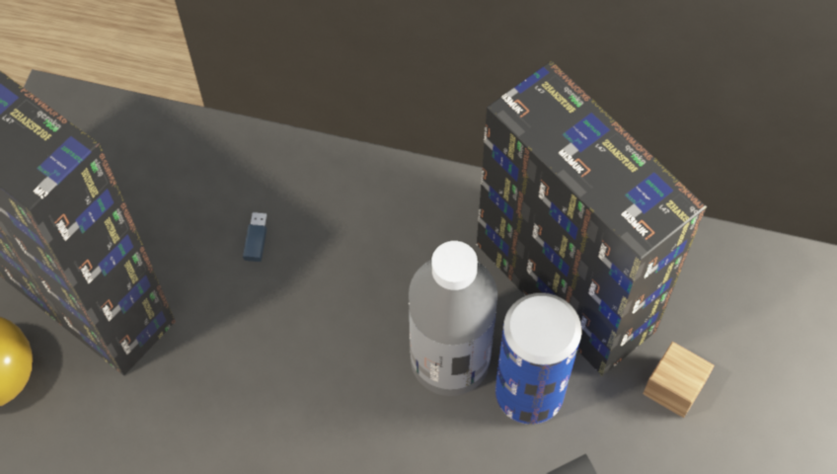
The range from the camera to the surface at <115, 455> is 100.5 centimetres.
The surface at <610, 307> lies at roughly 93.4 centimetres from the camera.
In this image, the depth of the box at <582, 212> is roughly 87.4 centimetres.
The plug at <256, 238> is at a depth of 107.8 centimetres.
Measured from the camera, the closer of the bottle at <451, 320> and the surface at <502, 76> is the bottle at <451, 320>.
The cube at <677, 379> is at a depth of 99.2 centimetres.
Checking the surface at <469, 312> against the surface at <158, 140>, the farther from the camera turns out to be the surface at <158, 140>.
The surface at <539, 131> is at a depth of 88.7 centimetres.
